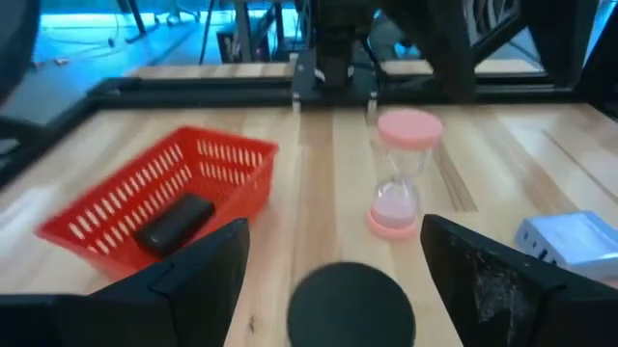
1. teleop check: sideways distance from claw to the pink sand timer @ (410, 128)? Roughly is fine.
right: 0.06 meters
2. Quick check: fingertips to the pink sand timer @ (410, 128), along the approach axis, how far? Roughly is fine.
0.12 meters
